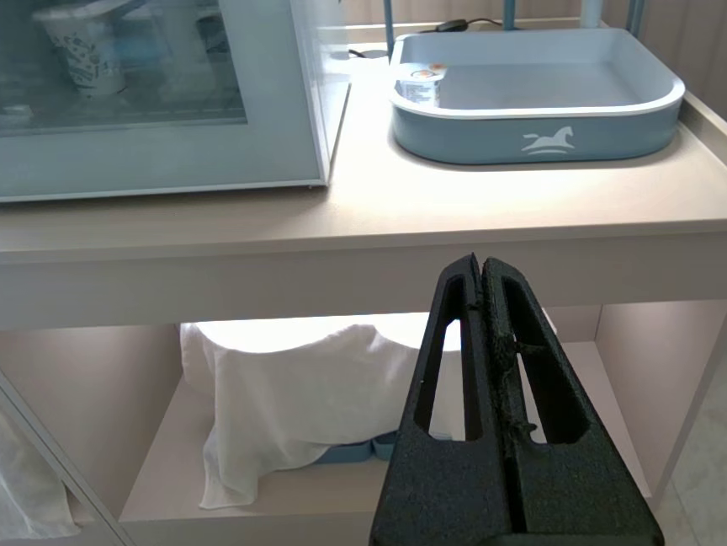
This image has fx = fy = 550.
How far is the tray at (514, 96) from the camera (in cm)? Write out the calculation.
Physical span ≈ 32.0 cm
Endpoints: (392, 100), (684, 91)
Span in the image = √((684 − 392)² + (100 − 91)²) = 292 px
Depth = focal length × physical span ÷ span in the image = 550 × 32.0 ÷ 292 = 60.3 cm
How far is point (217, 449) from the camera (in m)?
0.820
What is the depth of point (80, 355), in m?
0.752
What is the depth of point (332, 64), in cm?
60.8
